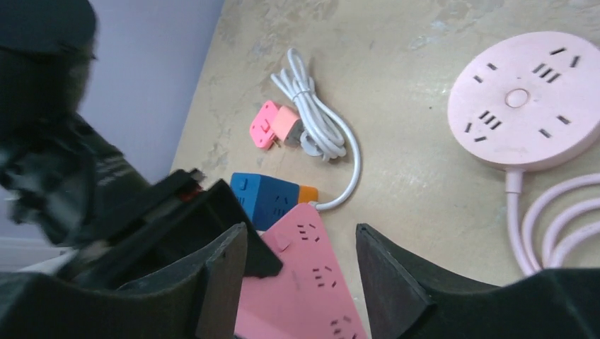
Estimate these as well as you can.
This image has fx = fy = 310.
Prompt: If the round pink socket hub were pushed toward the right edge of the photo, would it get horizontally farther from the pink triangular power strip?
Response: yes

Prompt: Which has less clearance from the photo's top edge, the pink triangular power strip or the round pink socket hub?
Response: the round pink socket hub

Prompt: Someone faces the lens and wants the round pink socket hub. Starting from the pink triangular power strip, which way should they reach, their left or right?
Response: left

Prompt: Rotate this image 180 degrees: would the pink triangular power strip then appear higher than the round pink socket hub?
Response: yes

